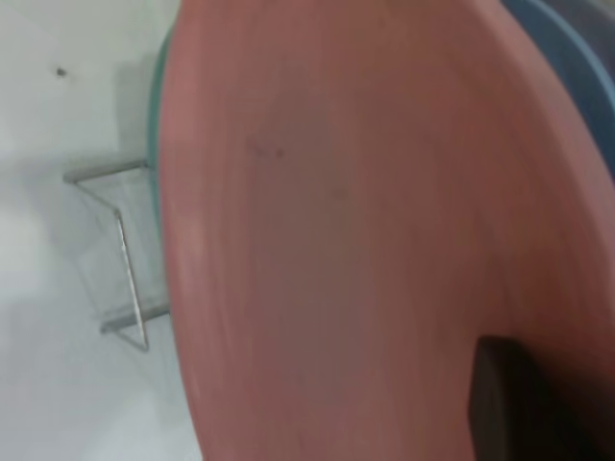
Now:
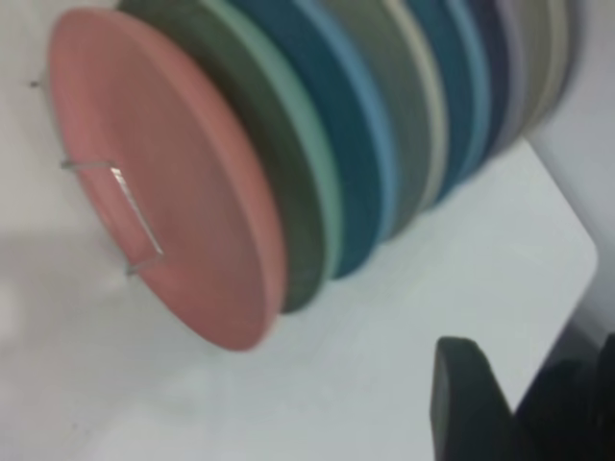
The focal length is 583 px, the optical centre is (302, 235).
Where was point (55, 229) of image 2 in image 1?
[26, 248]
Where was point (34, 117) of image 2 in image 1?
[45, 108]
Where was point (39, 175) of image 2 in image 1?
[29, 179]
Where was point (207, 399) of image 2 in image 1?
out of view
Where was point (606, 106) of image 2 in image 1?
out of view
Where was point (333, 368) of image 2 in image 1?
out of view
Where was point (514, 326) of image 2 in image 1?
out of view
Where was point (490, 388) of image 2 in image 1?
on the gripper
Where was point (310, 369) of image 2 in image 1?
out of view
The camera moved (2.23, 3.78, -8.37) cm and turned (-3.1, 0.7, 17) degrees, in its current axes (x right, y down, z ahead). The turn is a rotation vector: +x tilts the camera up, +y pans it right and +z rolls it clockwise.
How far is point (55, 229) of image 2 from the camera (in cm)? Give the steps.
Match in image 1: (26, 248)
Lens distortion: small
Corrected for the turn = (26, 248) rotated by (3.1, -0.7, -17) degrees = (30, 298)
Disparity in y = 298 − 229 = 69 px
Pixels from centre = 298 − 235 = 63 px
Depth = (focal length × move down − pixels from centre × move ahead) / disparity = (583 × 3.78 − 63 × (-8.37)) / 69 = (2203.74 − (-527.31)) / 69 = 2731.05 / 69 = 39.6 cm
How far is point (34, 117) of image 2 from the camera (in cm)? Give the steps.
Match in image 1: (45, 108)
Lens distortion: small
Corrected for the turn = (45, 108) rotated by (3.1, -0.7, -17) degrees = (3, 158)
Disparity in y = 158 − 117 = 41 px
Pixels from centre = 158 − 235 = -77 px
Depth = (focal length × move down − pixels from centre × move ahead) / disparity = (583 × 3.78 − (-77) × (-8.37)) / 41 = (2203.74 − 644.49) / 41 = 1559.25 / 41 = 38.0 cm
